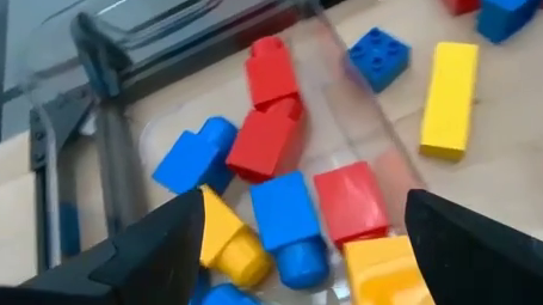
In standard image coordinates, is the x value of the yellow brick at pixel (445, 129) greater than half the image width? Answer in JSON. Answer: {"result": "yes"}
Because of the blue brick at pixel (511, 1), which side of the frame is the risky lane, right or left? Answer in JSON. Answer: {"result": "right"}
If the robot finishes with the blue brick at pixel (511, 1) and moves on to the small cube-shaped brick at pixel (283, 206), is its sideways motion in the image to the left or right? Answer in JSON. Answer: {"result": "left"}
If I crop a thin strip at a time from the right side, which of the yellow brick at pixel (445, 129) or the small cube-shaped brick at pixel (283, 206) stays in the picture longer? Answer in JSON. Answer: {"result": "the small cube-shaped brick"}
